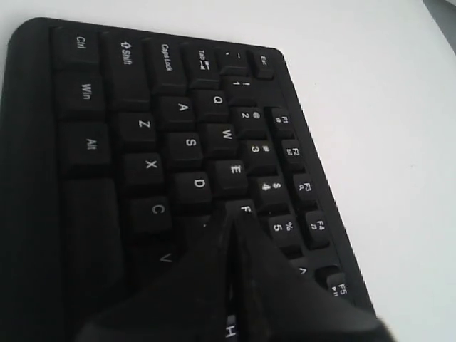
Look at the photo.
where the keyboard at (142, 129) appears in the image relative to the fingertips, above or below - above
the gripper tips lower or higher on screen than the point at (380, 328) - higher
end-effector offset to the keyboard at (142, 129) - 3.6 centimetres left, 3.3 centimetres up, 4.1 centimetres forward
